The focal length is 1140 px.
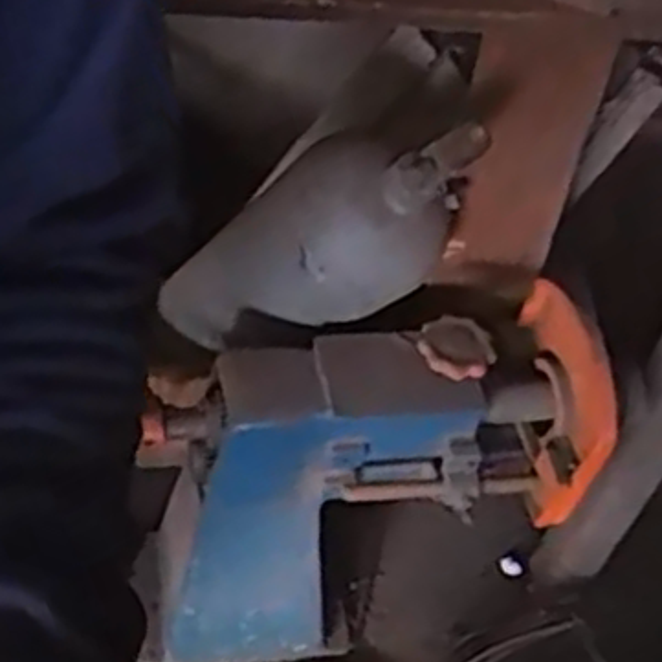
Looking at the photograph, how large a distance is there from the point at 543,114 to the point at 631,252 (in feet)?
1.163

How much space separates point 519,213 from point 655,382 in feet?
0.620

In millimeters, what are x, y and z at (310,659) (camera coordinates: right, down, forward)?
(-24, 367, 1285)

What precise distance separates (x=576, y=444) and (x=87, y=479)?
79.6cm

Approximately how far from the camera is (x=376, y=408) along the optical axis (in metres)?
1.039

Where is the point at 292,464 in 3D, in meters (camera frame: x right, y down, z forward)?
(-0.037, 0.127, 1.082)

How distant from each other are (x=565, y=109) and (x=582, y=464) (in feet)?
1.055

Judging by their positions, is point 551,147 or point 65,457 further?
point 551,147

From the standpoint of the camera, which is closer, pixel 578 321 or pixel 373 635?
pixel 578 321

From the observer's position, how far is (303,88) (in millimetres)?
1321

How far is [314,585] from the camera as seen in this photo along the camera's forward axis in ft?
3.982

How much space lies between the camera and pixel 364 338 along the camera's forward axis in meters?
1.056

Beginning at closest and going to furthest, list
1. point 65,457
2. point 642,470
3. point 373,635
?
point 65,457
point 642,470
point 373,635

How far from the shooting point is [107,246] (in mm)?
338

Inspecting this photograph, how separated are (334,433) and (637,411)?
29.1 cm

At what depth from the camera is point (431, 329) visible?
1019mm

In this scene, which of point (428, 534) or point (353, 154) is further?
point (428, 534)

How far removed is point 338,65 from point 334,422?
1.466ft

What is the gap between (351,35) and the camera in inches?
48.64

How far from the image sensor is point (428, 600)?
1354mm

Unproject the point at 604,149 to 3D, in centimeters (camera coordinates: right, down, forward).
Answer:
(27.2, -18.2, 117.0)

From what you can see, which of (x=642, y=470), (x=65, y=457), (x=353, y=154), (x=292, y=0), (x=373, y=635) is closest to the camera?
(x=65, y=457)

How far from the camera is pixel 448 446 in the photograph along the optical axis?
3.448ft
